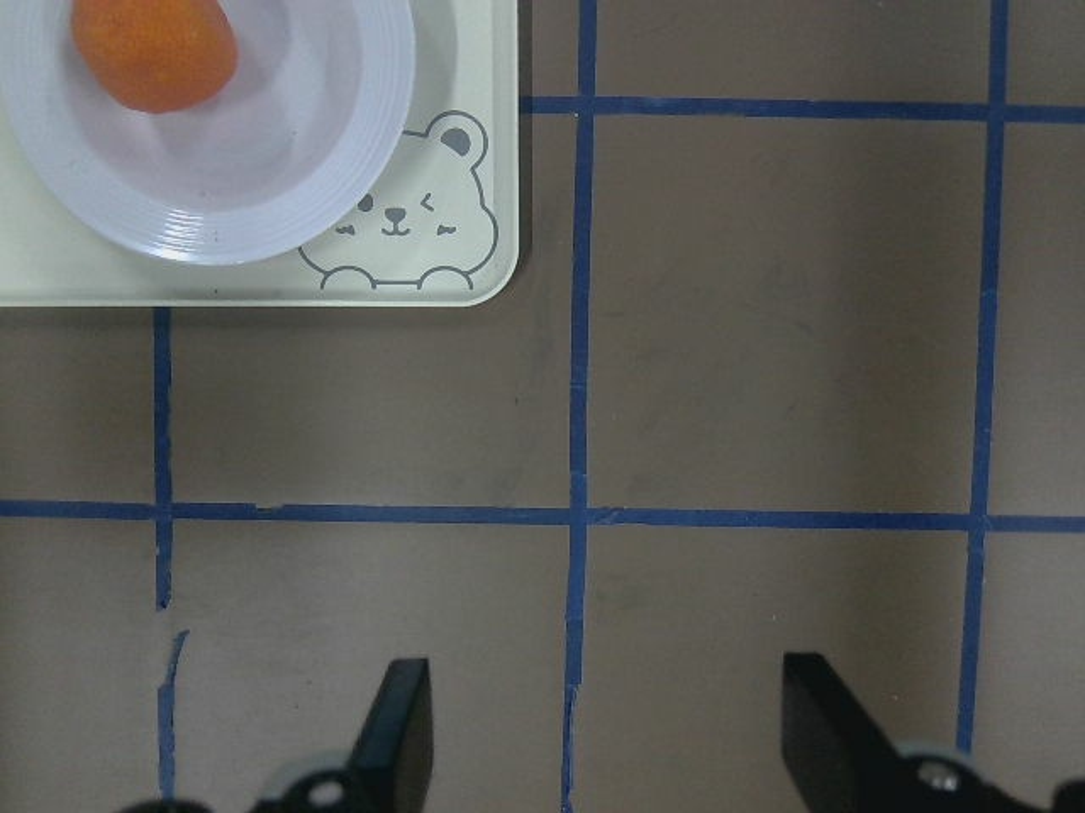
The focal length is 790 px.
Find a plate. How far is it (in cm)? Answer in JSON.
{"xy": [234, 178], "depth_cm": 45.1}
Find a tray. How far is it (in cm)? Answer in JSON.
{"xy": [434, 232], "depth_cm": 45.5}
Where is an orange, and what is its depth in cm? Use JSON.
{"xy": [163, 55], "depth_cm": 38.5}
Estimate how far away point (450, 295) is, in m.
0.457
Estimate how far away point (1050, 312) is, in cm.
46.0
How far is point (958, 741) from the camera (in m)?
0.478
